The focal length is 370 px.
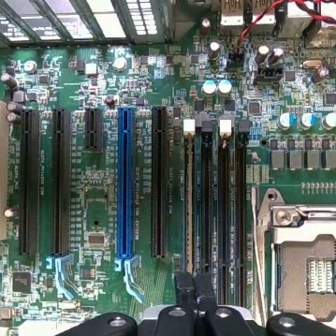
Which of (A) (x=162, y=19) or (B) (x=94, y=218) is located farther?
(B) (x=94, y=218)

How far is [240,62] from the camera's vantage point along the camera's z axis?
0.219 m

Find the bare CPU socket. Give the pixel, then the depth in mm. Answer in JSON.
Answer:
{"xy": [323, 261], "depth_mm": 215}

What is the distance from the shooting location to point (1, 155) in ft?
0.736

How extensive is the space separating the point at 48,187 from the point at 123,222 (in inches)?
2.12

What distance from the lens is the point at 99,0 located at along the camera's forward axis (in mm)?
186

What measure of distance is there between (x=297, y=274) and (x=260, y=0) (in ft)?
0.529

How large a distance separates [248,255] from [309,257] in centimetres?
3.5

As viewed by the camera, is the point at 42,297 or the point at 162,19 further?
the point at 42,297

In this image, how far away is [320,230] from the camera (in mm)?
211

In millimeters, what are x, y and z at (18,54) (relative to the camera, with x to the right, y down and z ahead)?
(-97, -73, 238)

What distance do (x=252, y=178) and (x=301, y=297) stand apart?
0.249 feet

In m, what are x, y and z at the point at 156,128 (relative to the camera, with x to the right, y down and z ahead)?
(-0.007, -0.023, 0.221)

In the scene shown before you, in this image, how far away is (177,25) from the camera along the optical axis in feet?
0.774

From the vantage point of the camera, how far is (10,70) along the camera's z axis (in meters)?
0.238

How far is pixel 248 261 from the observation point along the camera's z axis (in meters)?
0.218

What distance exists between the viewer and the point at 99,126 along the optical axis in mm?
227
